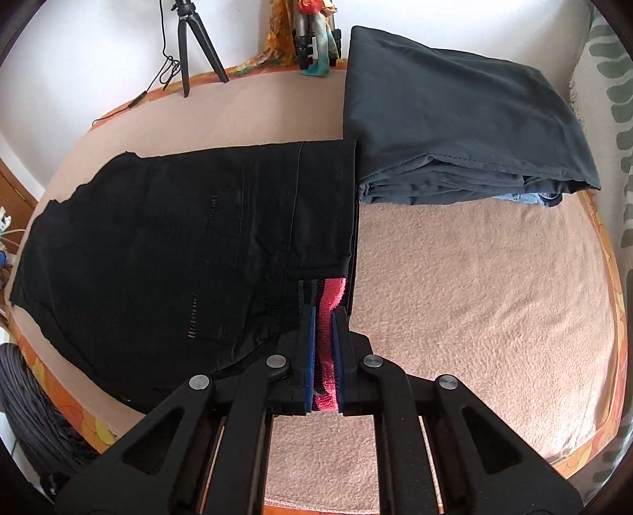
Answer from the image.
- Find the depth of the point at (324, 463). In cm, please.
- 14.6 cm
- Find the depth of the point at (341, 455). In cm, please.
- 14.9 cm
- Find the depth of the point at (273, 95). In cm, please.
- 33.9 cm
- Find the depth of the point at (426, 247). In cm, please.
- 22.1 cm
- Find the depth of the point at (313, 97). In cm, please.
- 32.9 cm
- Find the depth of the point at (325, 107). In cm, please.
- 31.5 cm
